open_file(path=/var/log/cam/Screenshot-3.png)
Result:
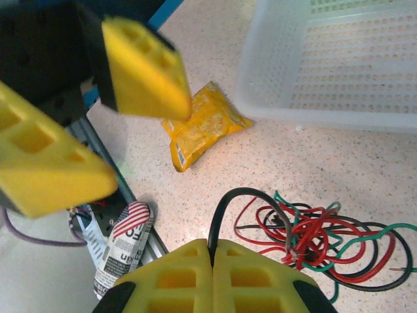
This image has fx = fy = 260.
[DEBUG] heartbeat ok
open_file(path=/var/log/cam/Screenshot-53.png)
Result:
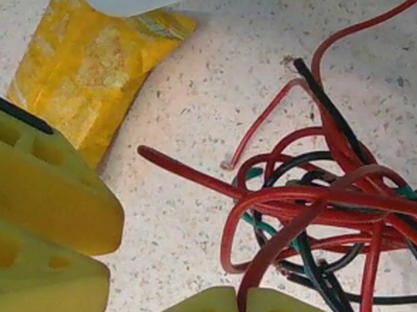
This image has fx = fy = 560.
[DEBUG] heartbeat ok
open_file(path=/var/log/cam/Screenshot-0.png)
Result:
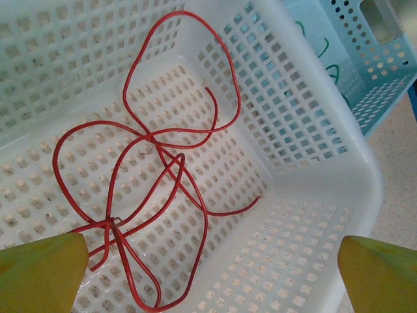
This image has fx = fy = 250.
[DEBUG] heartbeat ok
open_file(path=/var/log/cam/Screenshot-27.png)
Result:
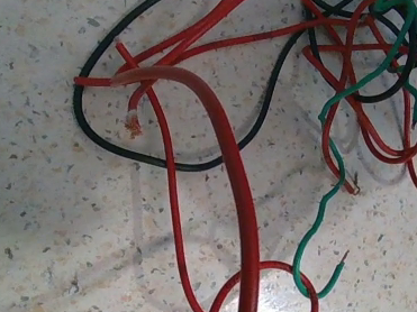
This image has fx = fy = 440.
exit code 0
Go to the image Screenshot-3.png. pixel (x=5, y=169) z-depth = 3.1 inches
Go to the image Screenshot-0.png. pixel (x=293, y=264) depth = 8.0 inches
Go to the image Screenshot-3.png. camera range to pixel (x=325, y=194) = 13.1 inches
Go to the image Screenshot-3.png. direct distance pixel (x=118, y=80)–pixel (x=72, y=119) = 1.7 inches
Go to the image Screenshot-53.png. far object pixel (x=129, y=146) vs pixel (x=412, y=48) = pixel (x=129, y=146)
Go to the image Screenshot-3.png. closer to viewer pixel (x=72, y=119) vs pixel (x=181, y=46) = pixel (x=72, y=119)
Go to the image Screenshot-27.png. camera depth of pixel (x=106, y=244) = 6.9 inches
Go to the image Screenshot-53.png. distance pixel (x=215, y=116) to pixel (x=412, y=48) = 4.6 inches
